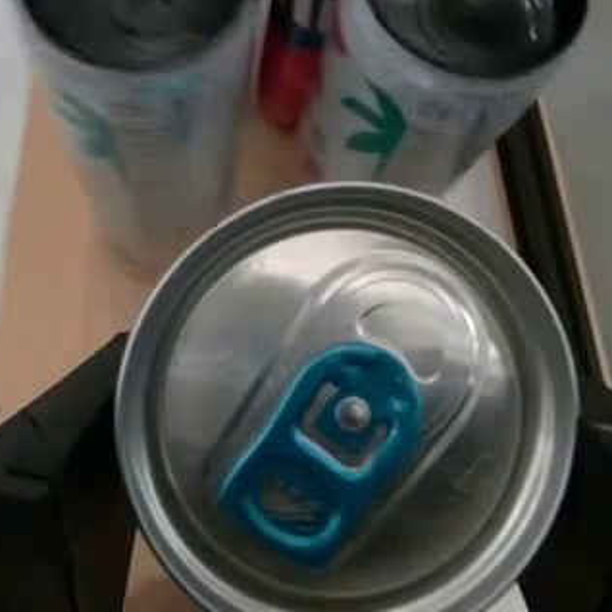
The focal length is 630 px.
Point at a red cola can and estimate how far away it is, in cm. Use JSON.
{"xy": [301, 16], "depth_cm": 22.8}
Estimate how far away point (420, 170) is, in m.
0.166
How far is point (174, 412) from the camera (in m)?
0.076
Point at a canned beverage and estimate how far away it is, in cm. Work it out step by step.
Pixel: (349, 389)
Edge pixels: (116, 396), (576, 396)
Apparent size = 576 - 116 = 460 px
True size ≈ 5.5 cm
Distance from the camera = focal length · true size / apparent size = 630 · 5.5 / 460 = 7.5 cm
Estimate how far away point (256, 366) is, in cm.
7.6
